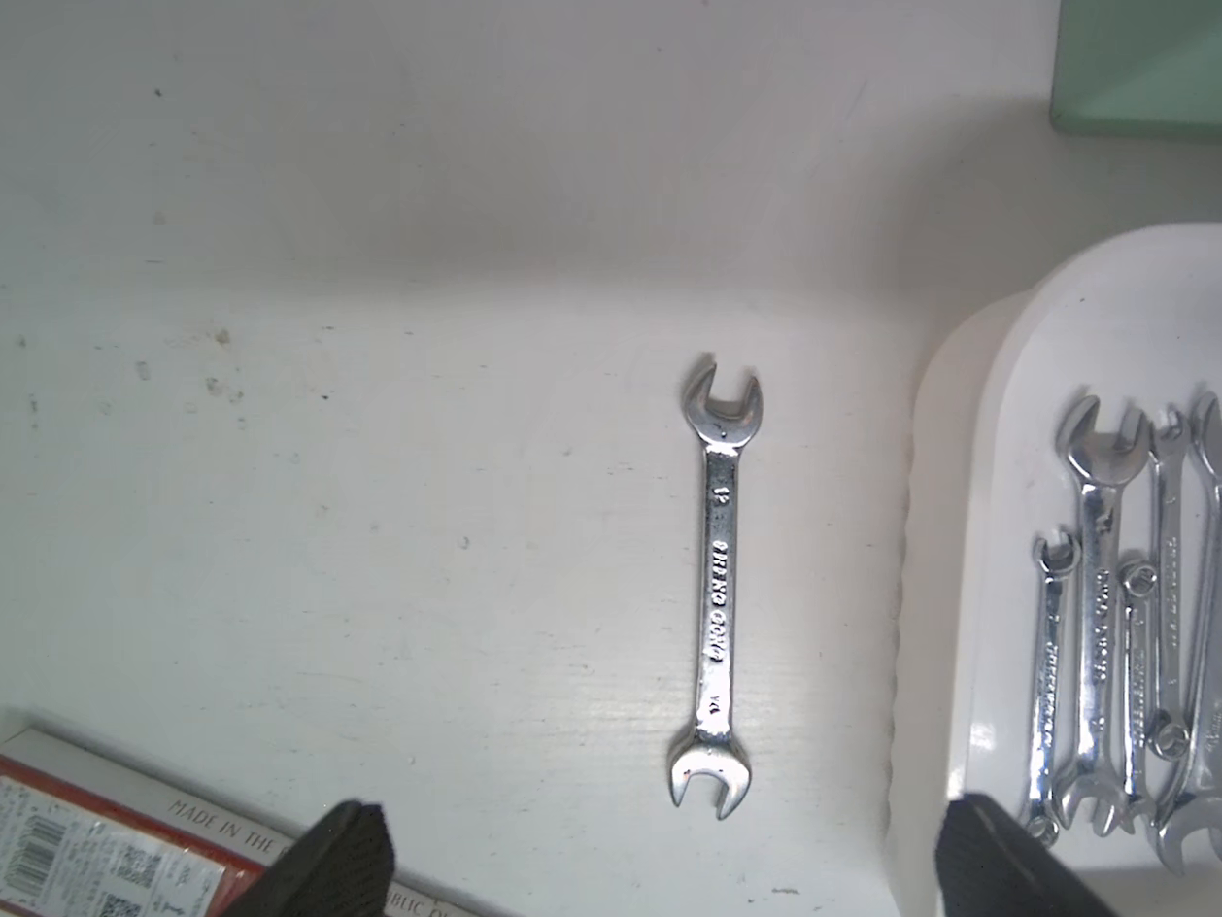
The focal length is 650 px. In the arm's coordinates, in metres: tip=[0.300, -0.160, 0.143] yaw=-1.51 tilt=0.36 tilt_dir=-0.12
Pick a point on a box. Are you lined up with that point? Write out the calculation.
Box: at (87, 848)
Going straight down, the gripper lands at: (646, 567)
Offset right in the image ≈ -0.183 m
Offset up in the image ≈ -0.079 m
Image right, in the arm's axes = (cos(yaw), sin(yaw)) = (cos(-1.51), sin(-1.51)) = (0.061, -0.998)
Image up, in the arm's axes = (-sin(yaw), cos(yaw)) = (0.998, 0.061)
Move = offset right * image right + offset up * image up = -0.183 * (0.061, -0.998) + (-0.079) * (0.998, 0.061) = (-0.090, 0.178) m
Goal = tip + move = (0.300, -0.160) + (-0.090, 0.178) = (0.210, 0.018) m
Length of the move = sqrt((-0.090)^2 + 0.178^2) = 0.199 m
Lined up (within 0.02 m)? 0.199 >= 0.02, so no
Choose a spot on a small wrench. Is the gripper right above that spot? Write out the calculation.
Small wrench: at (1103, 459)
Going straight down, the gripper lands at: (646, 567)
Offset right in the image ≈ 0.160 m
Offset up in the image ≈ 0.034 m
Image right, in the arm's axes = (cos(yaw), sin(yaw)) = (cos(-1.51), sin(-1.51)) = (0.061, -0.998)
Image up, in the arm's axes = (-sin(yaw), cos(yaw)) = (0.998, 0.061)
Move = offset right * image right + offset up * image up = 0.160 * (0.061, -0.998) + 0.034 * (0.998, 0.061) = (0.044, -0.158) m
Goal = tip + move = (0.300, -0.160) + (0.044, -0.158) = (0.344, -0.318) m
Length of the move = sqrt(0.044^2 + (-0.158)^2) = 0.164 m
Lined up (within 0.02 m)? 0.164 >= 0.02, so no
